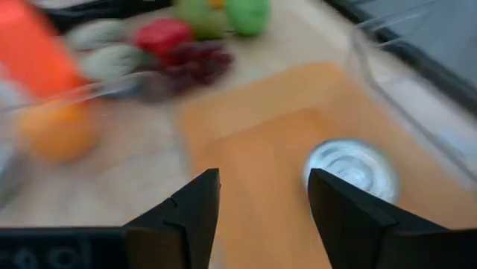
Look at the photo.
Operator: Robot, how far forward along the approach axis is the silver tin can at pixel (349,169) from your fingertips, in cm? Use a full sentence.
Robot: The forward distance from the fingertips along the approach axis to the silver tin can at pixel (349,169) is 10.6 cm.
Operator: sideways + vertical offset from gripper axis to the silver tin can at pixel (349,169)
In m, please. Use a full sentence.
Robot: Aligning the claw with the silver tin can at pixel (349,169) in the gripper frame takes 0.093 m right and 0.054 m down.
